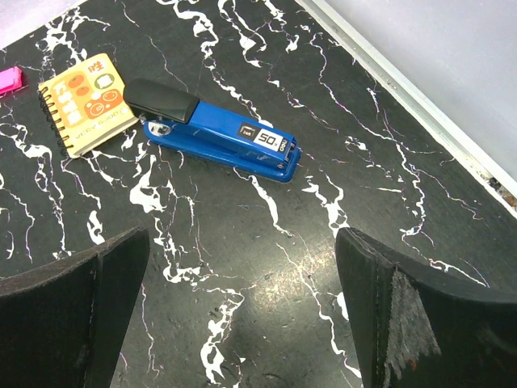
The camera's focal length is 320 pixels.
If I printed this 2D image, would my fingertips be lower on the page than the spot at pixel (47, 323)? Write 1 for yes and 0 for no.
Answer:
0.
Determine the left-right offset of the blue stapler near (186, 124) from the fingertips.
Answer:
4.7 cm to the left.
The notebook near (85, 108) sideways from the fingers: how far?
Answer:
16.4 cm to the left.
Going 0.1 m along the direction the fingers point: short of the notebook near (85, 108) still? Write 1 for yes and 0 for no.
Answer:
1
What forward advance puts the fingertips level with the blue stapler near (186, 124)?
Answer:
12.0 cm.
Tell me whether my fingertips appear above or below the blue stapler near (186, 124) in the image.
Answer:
Below.
